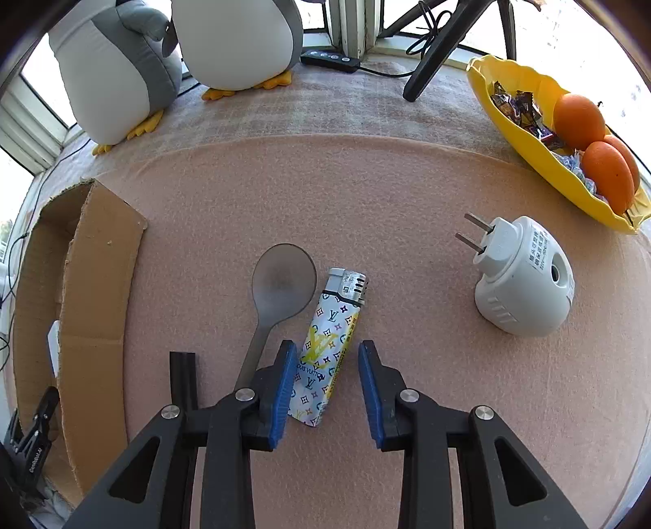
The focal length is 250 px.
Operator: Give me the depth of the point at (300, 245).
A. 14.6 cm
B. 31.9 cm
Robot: A
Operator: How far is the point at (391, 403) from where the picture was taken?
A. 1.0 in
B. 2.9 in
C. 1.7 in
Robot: B
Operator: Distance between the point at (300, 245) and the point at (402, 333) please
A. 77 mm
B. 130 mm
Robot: A
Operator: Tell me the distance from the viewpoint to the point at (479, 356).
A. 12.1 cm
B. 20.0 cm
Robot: A
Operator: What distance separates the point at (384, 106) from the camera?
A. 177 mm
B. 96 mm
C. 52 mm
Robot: A
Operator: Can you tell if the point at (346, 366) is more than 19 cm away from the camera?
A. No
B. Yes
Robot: A
